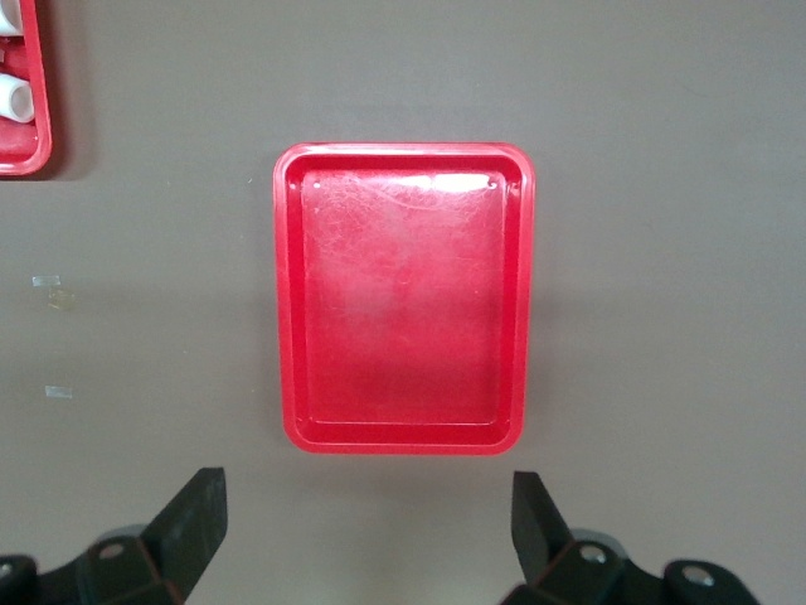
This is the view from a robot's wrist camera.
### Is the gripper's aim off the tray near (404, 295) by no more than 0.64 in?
no

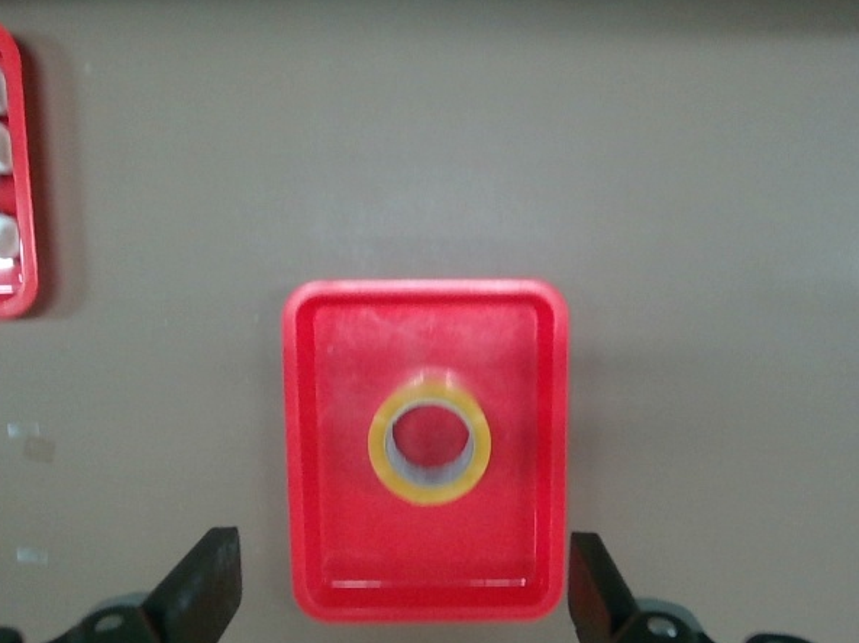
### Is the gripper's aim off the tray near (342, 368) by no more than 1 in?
no

